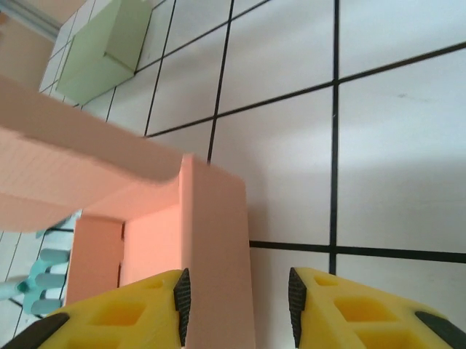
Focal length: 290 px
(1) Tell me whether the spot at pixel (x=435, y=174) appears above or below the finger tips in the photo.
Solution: Above.
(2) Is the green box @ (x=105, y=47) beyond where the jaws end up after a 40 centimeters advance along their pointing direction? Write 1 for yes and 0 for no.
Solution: 0
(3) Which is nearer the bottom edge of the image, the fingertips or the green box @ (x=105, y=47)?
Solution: The fingertips.
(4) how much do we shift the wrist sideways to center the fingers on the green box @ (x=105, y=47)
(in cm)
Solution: Left by 15.0 centimeters.
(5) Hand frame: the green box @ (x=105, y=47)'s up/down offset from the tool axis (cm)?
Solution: Up by 6.0 centimeters.
